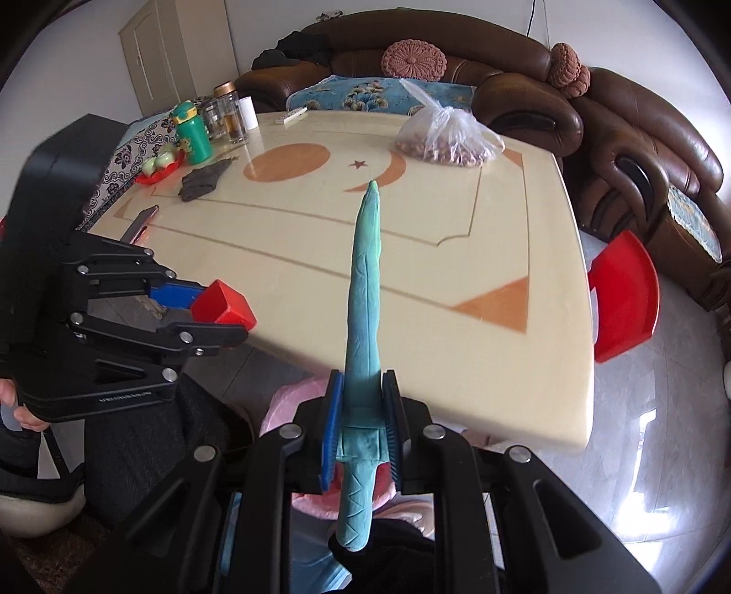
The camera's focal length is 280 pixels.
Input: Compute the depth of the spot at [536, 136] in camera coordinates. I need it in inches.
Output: 32.2
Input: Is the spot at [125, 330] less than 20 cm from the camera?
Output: Yep
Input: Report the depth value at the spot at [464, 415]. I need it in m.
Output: 0.261
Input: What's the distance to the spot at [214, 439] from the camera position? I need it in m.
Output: 0.411
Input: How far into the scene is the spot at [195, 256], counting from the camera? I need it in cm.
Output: 41.1
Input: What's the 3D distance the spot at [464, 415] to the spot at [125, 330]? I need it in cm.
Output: 28.9
